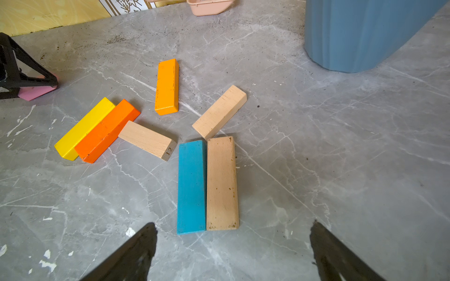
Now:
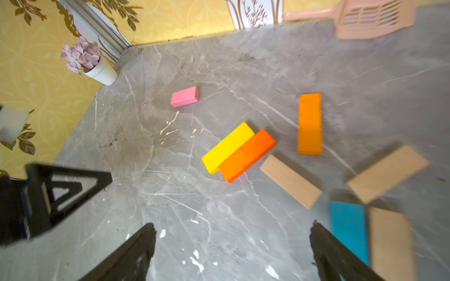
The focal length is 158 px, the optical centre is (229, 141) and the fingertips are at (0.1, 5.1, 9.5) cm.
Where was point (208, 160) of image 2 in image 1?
[62, 145]
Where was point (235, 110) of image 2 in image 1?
[102, 90]
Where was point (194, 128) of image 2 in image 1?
[53, 119]
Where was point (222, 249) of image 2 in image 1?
[80, 234]
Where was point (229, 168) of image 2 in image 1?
[86, 146]
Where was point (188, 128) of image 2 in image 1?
[47, 121]
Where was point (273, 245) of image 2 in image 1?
[134, 207]
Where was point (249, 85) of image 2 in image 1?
[118, 64]
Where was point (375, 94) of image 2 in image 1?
[219, 54]
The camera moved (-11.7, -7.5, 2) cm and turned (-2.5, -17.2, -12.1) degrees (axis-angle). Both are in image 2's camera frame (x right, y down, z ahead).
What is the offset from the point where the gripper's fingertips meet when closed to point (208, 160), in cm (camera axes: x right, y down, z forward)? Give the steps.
Match in image 1: (62, 145)
Lens distortion: small
Corrected for the turn = (62, 145) rotated by (2.5, 17.2, 12.1) degrees = (142, 115)
Parallax in x = 142 - 208 = -66 px
Pixels from centre = 142 - 229 = -87 px
Depth = (focal length × move right - pixels from centre × move ahead) / parallax = (158 × (-11.7) - (-87) × 2) / (-66) = (-1848.6 - (-174)) / (-66) = -1674.6 / (-66) = 25.4 cm
Right of the camera ≈ -3.3 cm
Down from the camera ≈ 2.9 cm
Offset = (right, down, depth) - fingertips = (-3.3, 2.9, 25.4) - (0.1, 5.1, 9.5) = (-3.4, -2.2, 15.9) cm
Between the fingers? no
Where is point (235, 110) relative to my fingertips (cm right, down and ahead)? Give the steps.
Match in image 1: (102, 90)
Lens distortion: small
Corrected for the turn = (102, 90) rotated by (2.5, 17.2, 12.1) degrees = (176, 73)
Parallax in x = 176 - 235 = -59 px
Pixels from centre = 176 - 229 = -53 px
Depth = (focal length × move right - pixels from centre × move ahead) / parallax = (158 × (-11.7) - (-53) × 2) / (-59) = (-1848.6 - (-106)) / (-59) = -1742.6 / (-59) = 29.5 cm
Right of the camera ≈ 1.1 cm
Down from the camera ≈ -5.4 cm
Offset = (right, down, depth) - fingertips = (1.1, -5.4, 29.5) - (0.1, 5.1, 9.5) = (1.0, -10.5, 20.0) cm
Between the fingers? no
